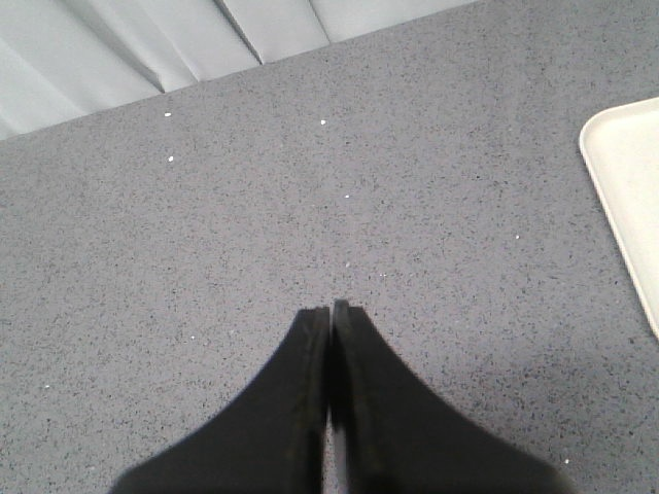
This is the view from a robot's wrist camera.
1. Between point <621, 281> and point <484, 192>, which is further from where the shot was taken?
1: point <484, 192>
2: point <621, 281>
1
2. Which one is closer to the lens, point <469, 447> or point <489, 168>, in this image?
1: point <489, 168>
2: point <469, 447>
2
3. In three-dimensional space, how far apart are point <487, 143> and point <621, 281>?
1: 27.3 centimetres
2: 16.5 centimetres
2
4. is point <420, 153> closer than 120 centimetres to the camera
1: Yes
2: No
1
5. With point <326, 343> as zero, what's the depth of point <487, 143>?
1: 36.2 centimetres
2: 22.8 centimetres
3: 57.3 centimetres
1
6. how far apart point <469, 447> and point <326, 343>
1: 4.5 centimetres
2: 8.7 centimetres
1
